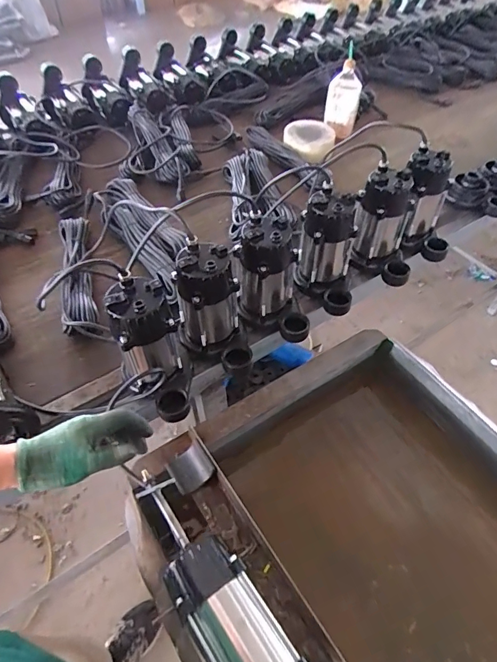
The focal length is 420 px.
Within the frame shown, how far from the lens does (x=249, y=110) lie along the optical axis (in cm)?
136.5

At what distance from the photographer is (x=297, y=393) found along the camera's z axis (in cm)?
75.5

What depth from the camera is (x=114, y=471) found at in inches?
56.24

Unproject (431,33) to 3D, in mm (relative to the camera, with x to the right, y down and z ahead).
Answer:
(703, -1140, 1620)

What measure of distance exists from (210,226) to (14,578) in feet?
3.822

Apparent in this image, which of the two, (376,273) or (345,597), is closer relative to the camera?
(345,597)

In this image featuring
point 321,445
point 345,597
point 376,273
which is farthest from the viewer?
point 376,273

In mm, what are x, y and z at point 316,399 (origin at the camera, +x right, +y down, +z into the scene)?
(135, 136, 839)

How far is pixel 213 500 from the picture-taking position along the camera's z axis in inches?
24.79

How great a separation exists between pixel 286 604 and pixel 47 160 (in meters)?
1.123

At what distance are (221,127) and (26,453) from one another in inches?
46.55

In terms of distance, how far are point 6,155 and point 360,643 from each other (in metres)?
1.266

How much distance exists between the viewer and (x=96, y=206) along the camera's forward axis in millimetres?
1055

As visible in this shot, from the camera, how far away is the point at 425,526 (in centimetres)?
71.9

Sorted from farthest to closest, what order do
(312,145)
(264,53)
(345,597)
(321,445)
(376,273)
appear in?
(264,53), (312,145), (376,273), (321,445), (345,597)

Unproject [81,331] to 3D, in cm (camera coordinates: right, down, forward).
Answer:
(-30.3, 0.1, 76.7)

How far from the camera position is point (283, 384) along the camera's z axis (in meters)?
0.754

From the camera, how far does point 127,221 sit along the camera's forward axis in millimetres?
955

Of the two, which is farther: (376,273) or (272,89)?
(272,89)

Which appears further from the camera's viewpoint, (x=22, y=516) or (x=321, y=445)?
(x=22, y=516)

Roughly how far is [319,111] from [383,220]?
2.512ft

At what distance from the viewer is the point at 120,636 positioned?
109.4cm

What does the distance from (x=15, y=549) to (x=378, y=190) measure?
4.628 feet
